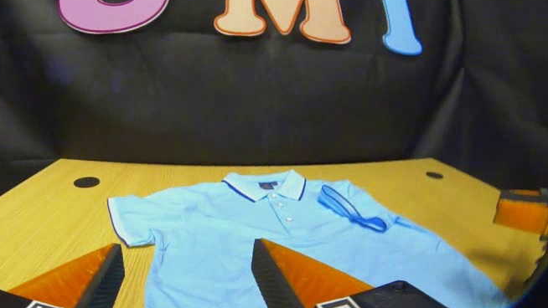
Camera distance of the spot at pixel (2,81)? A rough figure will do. 0.35 meters
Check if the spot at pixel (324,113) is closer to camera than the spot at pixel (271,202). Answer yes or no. No
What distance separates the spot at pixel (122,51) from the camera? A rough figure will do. 0.46 meters
